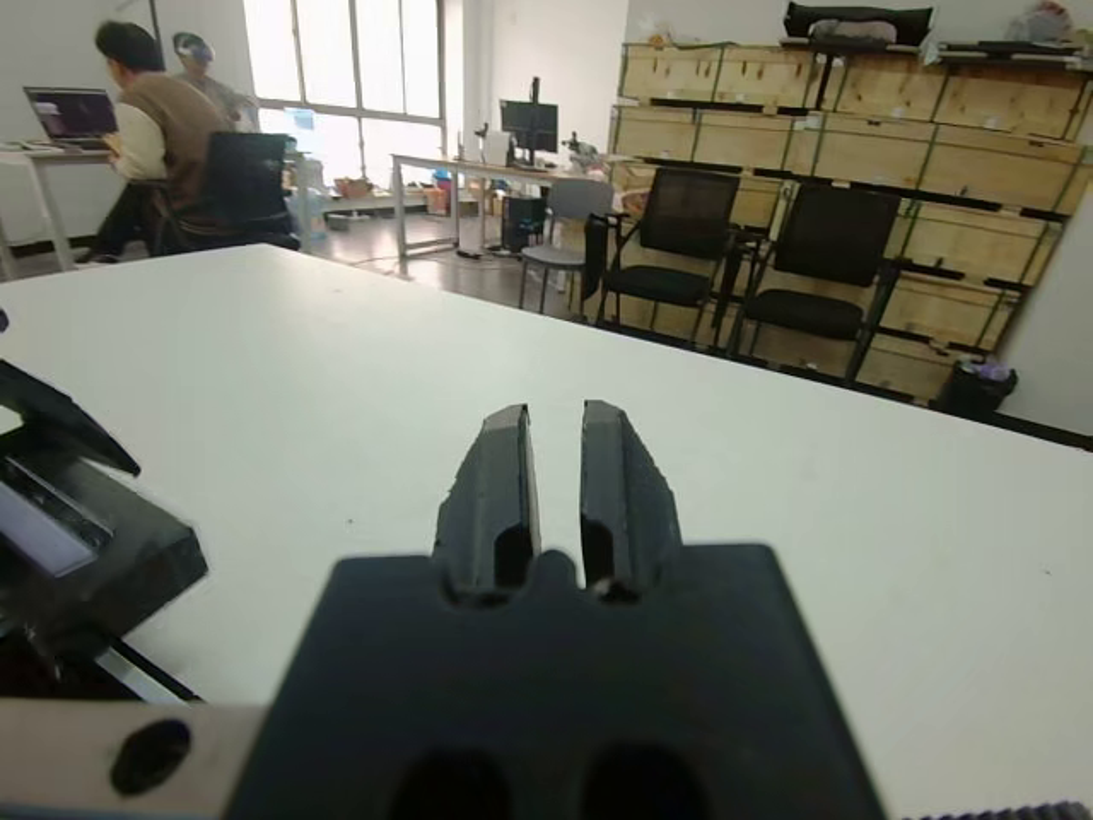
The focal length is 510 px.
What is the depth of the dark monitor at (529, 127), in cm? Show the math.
Real span: about 46.0 cm
Edges: (502, 127), (557, 127)
Span in pixels = 557 - 502 = 55 px
Distance from the camera = focal length * real span / span in pixels = 510 * 46.0 / 55 = 426.5 cm
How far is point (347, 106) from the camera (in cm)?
452.7
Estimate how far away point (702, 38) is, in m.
2.754
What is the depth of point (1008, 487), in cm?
40.3
